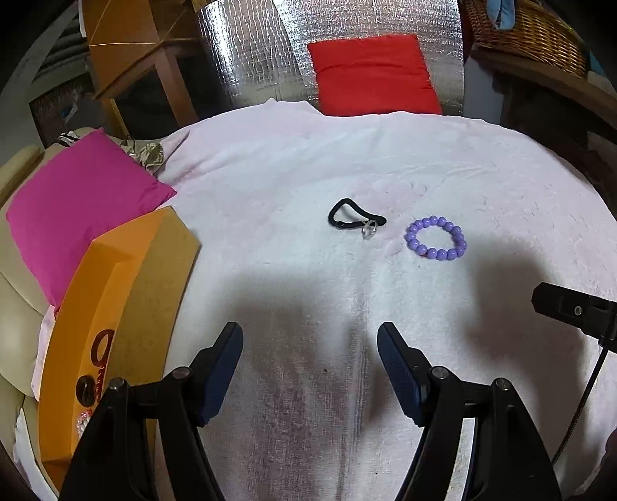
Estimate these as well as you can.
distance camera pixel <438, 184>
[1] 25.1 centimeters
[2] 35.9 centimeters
1
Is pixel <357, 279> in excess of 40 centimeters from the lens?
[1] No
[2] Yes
1
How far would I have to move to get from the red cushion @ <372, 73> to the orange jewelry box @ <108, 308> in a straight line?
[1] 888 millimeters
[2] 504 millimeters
1
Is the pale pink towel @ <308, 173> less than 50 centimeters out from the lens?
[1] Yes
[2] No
1
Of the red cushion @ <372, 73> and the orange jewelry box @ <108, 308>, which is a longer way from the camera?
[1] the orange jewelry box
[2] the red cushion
2
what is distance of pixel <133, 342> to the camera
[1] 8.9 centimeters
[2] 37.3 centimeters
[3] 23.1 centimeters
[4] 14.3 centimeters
4
